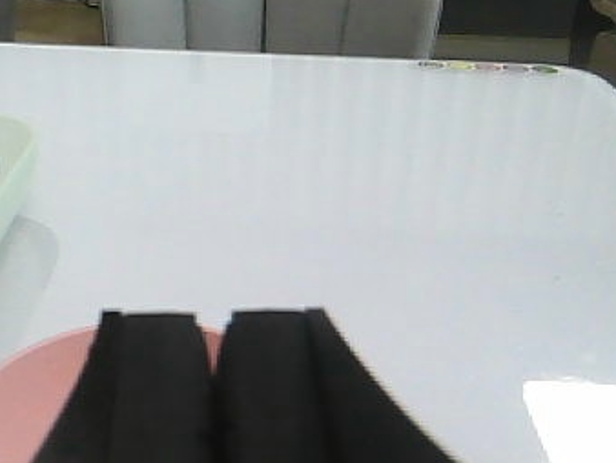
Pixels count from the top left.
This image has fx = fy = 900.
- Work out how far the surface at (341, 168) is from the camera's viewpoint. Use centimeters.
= 67.2
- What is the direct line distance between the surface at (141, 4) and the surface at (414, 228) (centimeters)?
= 76.9
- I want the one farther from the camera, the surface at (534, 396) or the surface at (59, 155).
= surface at (59, 155)
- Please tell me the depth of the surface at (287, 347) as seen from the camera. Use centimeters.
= 10.9
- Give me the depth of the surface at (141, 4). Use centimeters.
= 122.8
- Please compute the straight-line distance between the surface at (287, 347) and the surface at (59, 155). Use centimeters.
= 57.6
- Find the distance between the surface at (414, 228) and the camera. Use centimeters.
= 59.6
